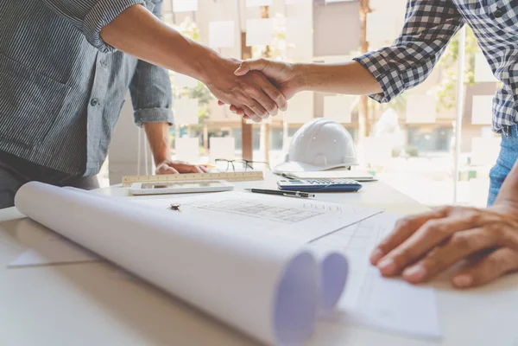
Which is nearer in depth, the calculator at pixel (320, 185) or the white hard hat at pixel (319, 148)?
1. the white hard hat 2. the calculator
2
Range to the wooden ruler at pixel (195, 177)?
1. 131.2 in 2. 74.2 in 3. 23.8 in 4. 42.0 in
4
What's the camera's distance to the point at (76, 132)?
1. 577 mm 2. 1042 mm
2
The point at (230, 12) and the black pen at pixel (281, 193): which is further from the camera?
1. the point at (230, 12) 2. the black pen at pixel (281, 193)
1
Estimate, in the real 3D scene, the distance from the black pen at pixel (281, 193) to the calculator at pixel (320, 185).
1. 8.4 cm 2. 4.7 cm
1
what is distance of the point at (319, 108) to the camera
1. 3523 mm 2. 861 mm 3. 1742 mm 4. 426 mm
3
